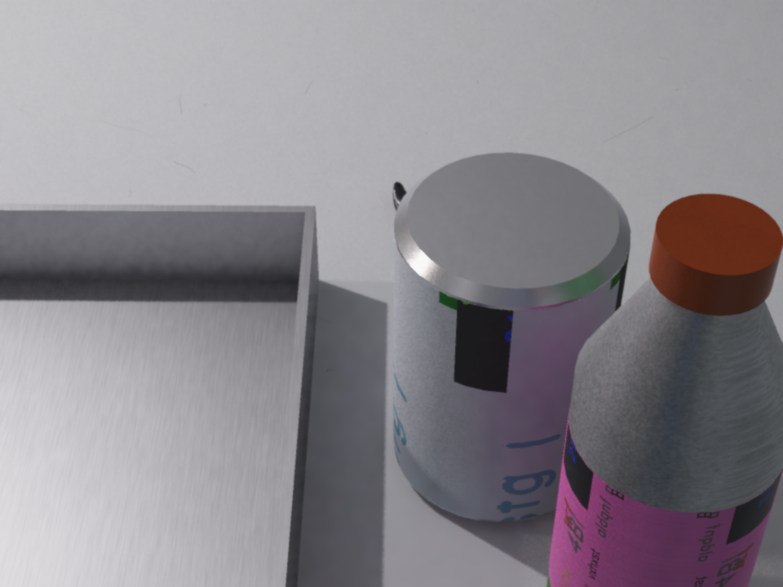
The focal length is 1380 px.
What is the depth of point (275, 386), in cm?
52.2
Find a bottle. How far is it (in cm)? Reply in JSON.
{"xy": [678, 412], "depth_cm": 33.9}
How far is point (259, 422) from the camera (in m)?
0.51
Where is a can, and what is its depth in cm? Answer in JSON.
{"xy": [497, 325], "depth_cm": 41.0}
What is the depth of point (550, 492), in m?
0.47
